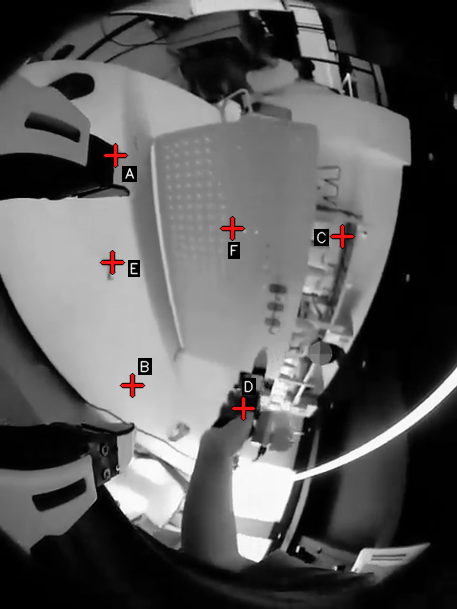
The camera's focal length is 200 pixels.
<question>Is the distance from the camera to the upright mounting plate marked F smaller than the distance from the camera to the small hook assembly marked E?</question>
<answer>No.</answer>
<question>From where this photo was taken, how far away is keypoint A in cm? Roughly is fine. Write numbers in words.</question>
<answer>Seven centimetres.</answer>
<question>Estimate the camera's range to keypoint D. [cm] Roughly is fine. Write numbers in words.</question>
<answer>Thirty-two centimetres.</answer>
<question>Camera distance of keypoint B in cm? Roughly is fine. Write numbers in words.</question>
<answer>Forty-nine centimetres.</answer>
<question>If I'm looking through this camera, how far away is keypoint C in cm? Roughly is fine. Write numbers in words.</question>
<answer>Two hundred thirty-four centimetres.</answer>
